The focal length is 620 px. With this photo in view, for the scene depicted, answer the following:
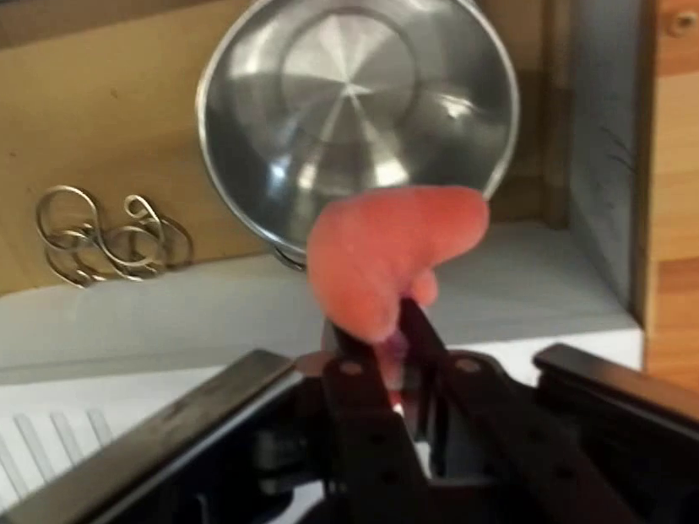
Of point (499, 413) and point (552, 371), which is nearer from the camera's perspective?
point (499, 413)

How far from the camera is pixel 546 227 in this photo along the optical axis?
0.979 ft

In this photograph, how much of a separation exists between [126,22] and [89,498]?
0.240 m

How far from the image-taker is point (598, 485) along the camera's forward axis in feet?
0.292

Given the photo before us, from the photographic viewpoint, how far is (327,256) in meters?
0.154

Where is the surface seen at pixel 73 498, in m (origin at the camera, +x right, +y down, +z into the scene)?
(-0.040, 0.034, 0.085)

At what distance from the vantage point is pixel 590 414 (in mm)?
118

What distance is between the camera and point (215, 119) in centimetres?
24.4

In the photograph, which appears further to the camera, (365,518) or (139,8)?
(139,8)

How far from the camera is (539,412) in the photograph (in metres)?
0.107

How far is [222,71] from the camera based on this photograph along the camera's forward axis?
9.32 inches

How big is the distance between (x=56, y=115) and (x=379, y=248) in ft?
0.704

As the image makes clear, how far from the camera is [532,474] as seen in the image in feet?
0.298

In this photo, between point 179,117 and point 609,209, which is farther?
point 179,117

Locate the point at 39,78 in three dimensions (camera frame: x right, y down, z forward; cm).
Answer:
(-14.7, -8.7, 28.1)

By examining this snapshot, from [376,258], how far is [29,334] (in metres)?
0.220

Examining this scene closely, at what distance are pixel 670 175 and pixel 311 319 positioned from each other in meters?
0.137
